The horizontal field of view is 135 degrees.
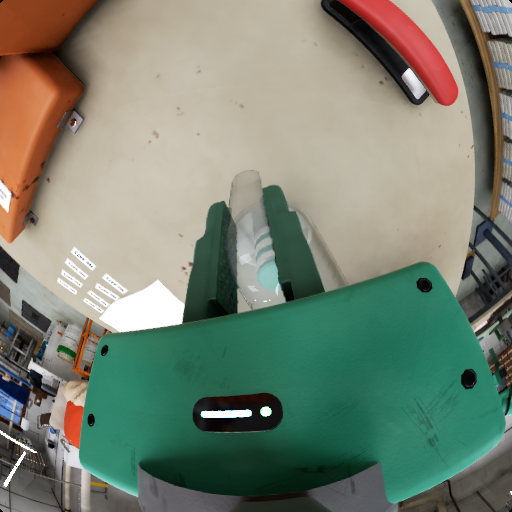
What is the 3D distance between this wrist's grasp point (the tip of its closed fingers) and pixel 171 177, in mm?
115

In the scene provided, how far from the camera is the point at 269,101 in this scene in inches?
6.41

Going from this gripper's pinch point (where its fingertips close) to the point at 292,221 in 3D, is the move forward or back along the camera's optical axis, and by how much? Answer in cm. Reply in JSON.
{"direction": "back", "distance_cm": 5.1}

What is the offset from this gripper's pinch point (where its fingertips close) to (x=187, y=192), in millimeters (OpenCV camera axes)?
(-69, -30, 80)

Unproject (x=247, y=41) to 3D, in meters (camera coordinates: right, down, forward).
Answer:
(-0.007, -0.186, 0.122)

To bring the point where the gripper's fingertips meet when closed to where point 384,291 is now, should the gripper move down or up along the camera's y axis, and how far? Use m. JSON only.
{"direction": "down", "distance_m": 0.047}

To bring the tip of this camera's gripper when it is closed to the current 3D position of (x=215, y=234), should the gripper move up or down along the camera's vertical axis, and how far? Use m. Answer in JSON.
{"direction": "down", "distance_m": 0.029}

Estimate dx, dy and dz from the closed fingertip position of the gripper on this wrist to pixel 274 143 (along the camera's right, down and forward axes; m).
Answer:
(0.024, -0.071, 0.050)

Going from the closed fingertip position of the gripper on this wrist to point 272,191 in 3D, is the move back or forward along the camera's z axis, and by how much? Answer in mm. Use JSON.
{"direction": "back", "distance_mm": 28}

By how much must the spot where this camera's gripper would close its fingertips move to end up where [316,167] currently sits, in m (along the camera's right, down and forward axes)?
(0.069, -0.054, 0.068)

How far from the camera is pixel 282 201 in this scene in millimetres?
105

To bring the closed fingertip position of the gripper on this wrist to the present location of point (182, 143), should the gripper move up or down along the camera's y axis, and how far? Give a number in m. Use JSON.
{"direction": "up", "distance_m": 0.071}

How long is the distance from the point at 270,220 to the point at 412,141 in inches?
9.00

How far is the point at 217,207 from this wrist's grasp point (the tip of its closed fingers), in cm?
2.9

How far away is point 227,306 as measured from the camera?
0.083 meters

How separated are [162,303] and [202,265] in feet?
1.003

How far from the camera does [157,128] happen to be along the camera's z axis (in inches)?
6.71

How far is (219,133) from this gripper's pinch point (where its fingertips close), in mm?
92

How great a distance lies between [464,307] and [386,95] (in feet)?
12.595

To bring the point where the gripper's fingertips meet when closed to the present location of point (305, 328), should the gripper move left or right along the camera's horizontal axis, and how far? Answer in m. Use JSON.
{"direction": "right", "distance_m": 0.016}
